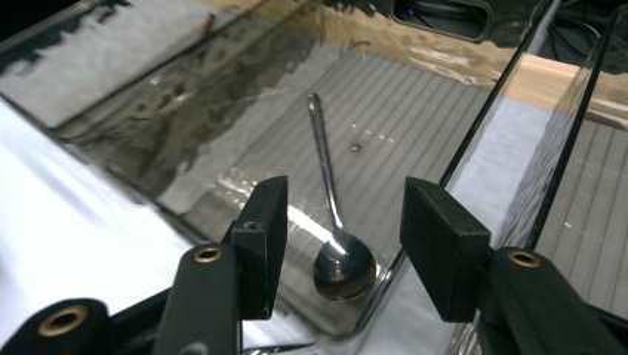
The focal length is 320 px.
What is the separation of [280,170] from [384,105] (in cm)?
10.6

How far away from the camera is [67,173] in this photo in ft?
0.896

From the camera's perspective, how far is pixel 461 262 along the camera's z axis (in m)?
0.069

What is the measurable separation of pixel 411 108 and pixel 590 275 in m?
0.162

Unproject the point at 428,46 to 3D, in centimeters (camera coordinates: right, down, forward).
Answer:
(10.3, -11.7, 28.6)

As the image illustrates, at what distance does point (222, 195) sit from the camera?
0.239 m

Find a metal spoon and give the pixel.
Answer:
(336, 250)

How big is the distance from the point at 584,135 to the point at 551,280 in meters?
0.239

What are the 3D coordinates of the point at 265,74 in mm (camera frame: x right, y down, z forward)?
(-42, -90, 281)

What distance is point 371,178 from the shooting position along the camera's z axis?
0.233 m

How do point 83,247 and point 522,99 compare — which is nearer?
point 83,247

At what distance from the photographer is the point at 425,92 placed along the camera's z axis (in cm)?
27.7

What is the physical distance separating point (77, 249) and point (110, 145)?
0.089 metres

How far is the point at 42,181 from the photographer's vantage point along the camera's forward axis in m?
0.271

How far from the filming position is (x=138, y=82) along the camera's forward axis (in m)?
0.333

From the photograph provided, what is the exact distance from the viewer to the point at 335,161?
245mm

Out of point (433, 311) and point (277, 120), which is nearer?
point (433, 311)

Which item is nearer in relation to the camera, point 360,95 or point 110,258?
point 110,258
